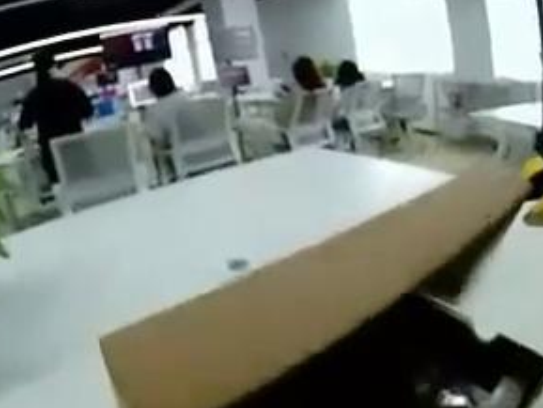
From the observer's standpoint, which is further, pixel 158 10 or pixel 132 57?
pixel 158 10

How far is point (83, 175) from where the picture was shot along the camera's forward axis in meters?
1.99

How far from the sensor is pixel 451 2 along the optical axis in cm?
414.6

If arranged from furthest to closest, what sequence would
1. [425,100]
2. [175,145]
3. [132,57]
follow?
[425,100] → [132,57] → [175,145]

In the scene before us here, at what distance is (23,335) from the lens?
0.48 m

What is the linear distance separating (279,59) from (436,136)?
3.10 metres

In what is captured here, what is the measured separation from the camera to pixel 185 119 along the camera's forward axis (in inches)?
103.24

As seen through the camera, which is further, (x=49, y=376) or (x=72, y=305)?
(x=72, y=305)

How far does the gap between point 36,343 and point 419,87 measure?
15.373ft

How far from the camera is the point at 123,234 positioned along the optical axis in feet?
2.74

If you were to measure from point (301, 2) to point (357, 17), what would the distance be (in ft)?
3.53

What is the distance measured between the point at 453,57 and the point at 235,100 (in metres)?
2.88

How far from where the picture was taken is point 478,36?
406.9cm

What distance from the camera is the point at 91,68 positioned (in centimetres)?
525.5

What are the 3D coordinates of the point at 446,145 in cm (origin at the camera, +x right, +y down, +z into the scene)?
(205.4, -69.9, 428.7)

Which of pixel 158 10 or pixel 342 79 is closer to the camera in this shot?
pixel 342 79

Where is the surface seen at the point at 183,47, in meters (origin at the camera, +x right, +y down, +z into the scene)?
(-1.277, -2.477, 5.811)

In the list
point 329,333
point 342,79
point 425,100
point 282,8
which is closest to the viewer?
point 329,333

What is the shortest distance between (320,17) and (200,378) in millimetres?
6342

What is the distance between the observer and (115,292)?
595mm

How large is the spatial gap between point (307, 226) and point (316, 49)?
5739 millimetres

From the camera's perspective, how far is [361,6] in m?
5.11

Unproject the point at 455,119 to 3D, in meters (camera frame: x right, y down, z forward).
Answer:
(2.266, -1.042, 4.393)
